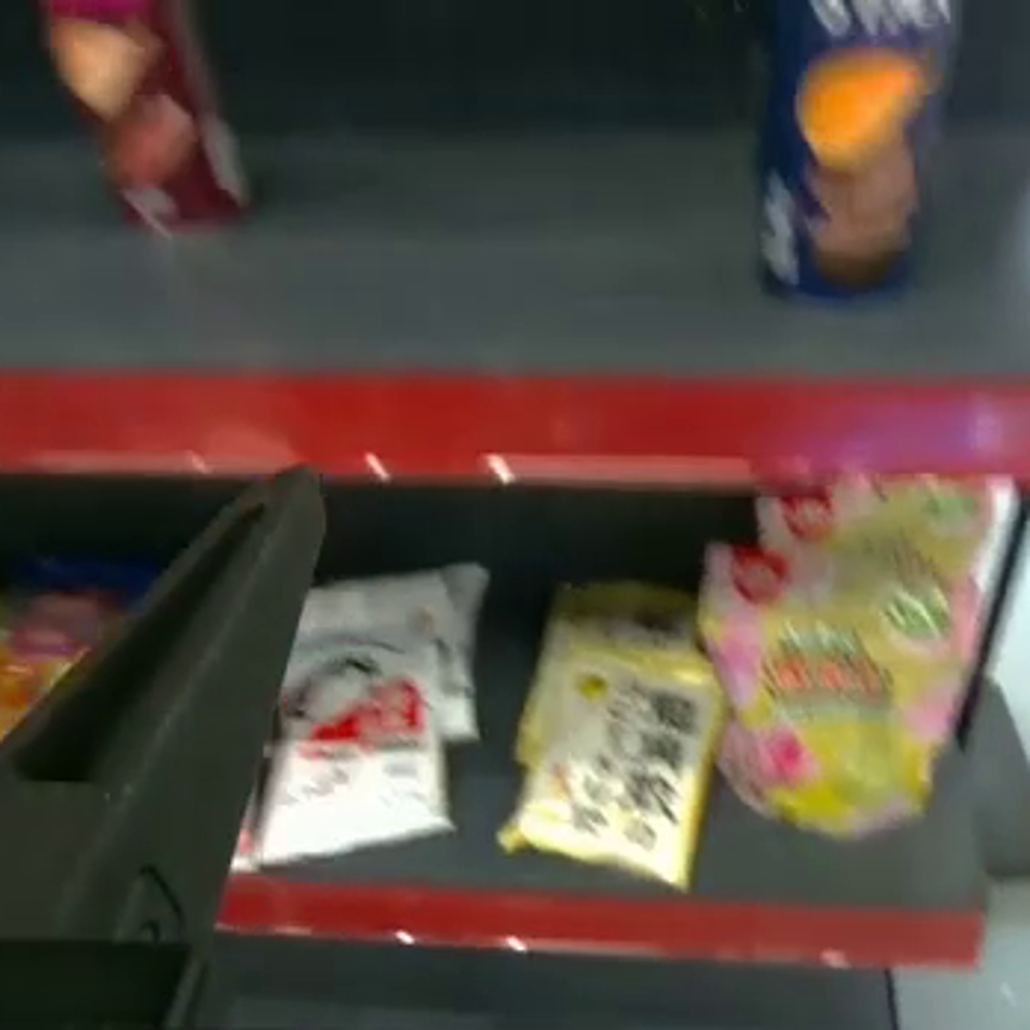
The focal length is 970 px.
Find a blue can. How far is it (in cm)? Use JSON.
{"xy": [856, 149], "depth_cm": 36.0}
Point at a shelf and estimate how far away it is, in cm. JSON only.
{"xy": [412, 297], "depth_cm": 43.4}
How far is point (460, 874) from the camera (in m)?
0.672
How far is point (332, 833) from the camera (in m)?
0.689
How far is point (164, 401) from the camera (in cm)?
39.3
